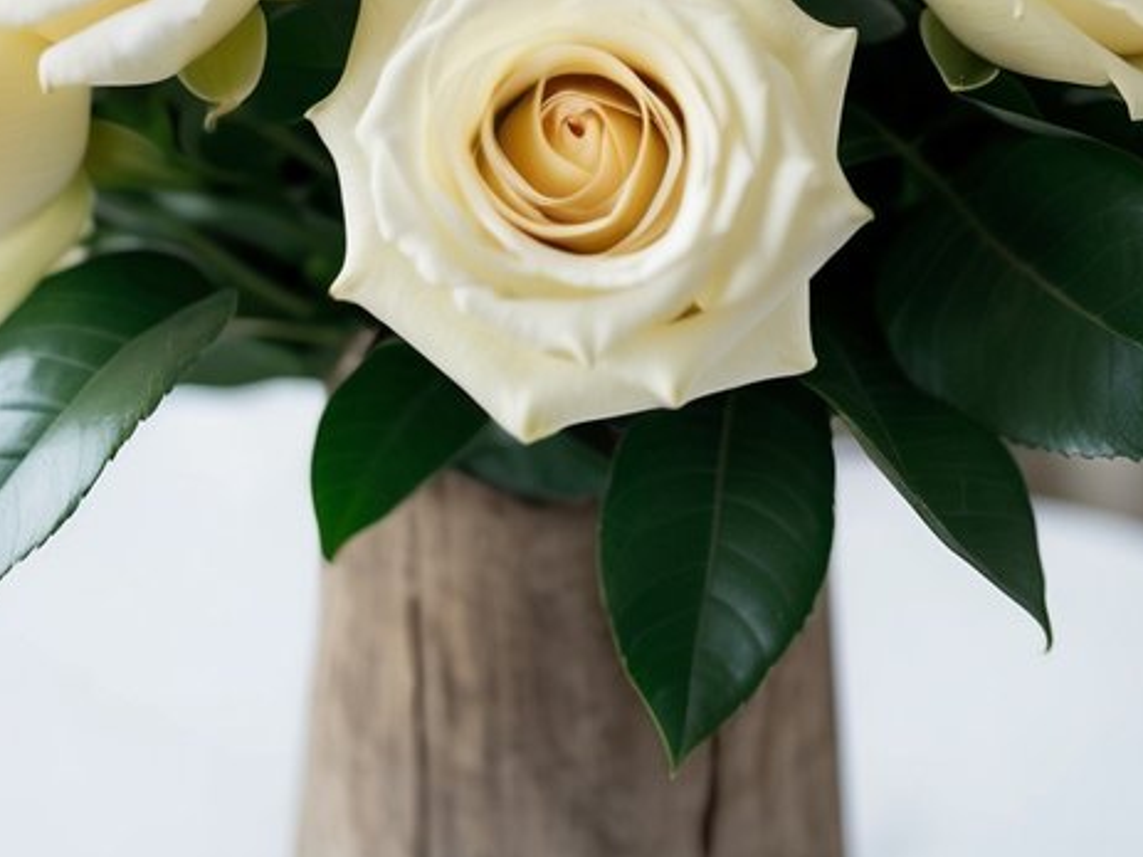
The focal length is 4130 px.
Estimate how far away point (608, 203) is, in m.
0.702
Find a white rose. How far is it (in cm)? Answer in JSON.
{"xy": [596, 164], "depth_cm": 70.6}
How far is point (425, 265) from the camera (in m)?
0.685
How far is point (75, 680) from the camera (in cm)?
116.3
